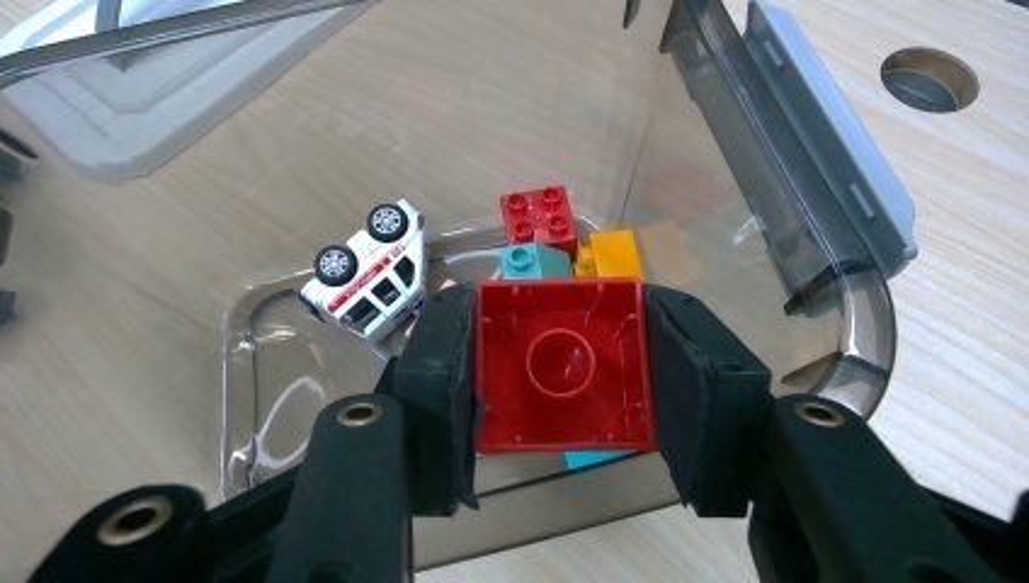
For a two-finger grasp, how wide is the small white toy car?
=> 5.1 cm.
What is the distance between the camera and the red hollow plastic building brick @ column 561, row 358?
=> 9.8 cm.
